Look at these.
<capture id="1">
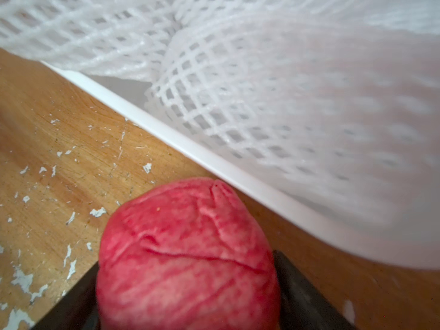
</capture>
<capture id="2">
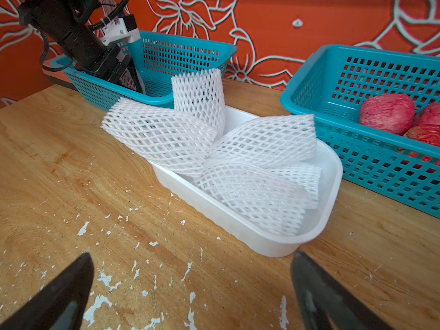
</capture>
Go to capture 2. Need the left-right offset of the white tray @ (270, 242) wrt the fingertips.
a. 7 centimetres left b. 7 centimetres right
b
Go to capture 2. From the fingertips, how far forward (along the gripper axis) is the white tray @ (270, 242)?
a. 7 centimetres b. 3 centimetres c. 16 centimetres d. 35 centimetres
a
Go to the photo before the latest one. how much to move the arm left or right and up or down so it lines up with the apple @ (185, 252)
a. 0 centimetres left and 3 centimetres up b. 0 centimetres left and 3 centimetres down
a
